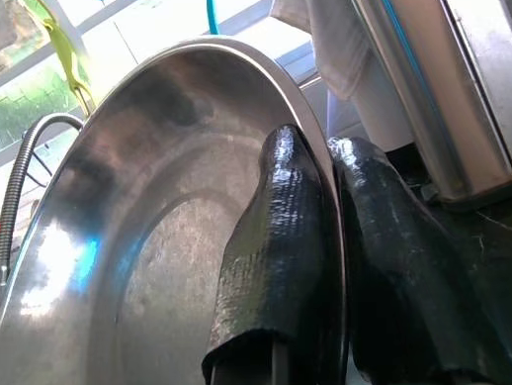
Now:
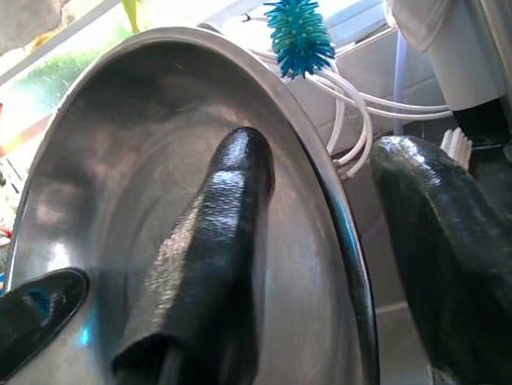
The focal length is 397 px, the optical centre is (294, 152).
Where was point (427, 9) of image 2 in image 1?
[346, 63]
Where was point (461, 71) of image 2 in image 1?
[381, 118]
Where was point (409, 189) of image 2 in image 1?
on the gripper
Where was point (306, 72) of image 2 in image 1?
hidden
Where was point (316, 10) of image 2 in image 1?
hidden
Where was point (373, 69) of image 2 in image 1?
hidden
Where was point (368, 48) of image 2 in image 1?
hidden
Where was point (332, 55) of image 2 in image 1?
hidden
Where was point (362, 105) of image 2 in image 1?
hidden
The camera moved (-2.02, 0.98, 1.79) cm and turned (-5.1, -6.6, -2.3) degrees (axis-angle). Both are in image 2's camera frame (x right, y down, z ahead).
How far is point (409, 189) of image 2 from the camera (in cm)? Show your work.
Same point in image 1: it moves with the camera, so can't triangulate
Depth ≈ 7.5 cm
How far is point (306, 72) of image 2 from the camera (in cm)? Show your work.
Same point in image 1: hidden, so can't triangulate
Depth ≈ 39.8 cm
